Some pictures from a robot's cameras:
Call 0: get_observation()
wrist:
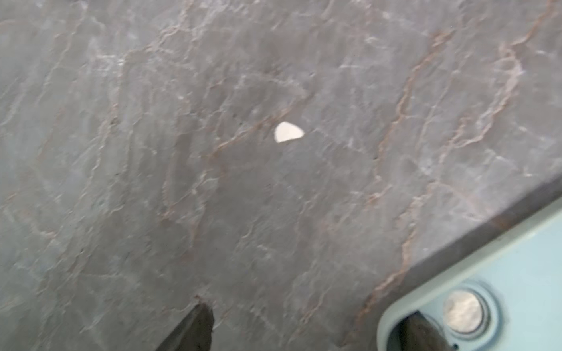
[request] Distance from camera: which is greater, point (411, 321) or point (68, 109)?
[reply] Point (68, 109)
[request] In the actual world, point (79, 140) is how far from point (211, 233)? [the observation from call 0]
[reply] ~8.7cm
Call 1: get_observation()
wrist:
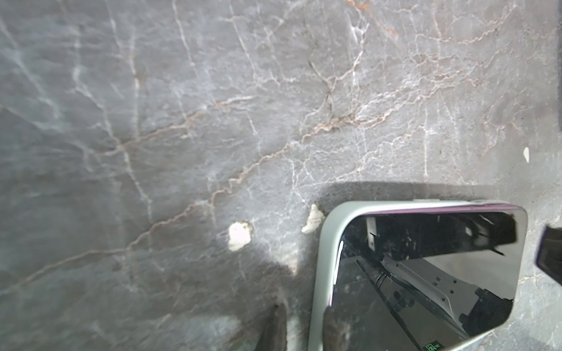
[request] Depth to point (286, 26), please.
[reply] ~9.2cm
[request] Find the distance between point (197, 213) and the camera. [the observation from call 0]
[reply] ~12.4cm
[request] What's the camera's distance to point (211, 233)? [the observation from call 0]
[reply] ~12.1cm
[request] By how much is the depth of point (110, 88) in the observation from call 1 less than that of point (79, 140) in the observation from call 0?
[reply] 7.3cm
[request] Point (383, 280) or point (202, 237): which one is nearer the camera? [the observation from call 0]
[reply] Point (383, 280)
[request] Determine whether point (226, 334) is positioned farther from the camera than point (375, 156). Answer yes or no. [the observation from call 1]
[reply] No
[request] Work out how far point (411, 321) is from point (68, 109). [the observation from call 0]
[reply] ~18.4cm
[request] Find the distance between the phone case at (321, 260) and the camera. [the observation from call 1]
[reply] ~10.3cm
